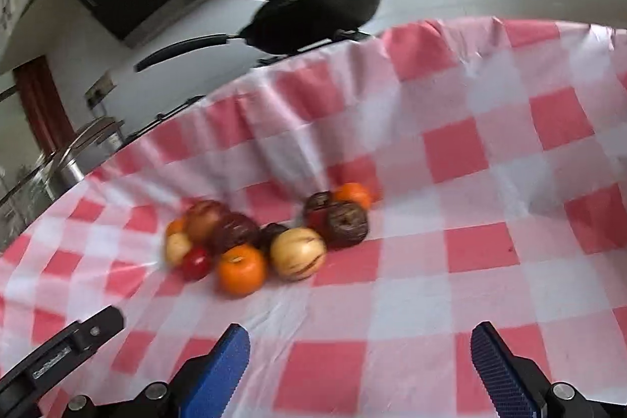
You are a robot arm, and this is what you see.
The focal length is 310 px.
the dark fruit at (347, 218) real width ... 1.6 inches
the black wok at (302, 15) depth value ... 15.9 inches
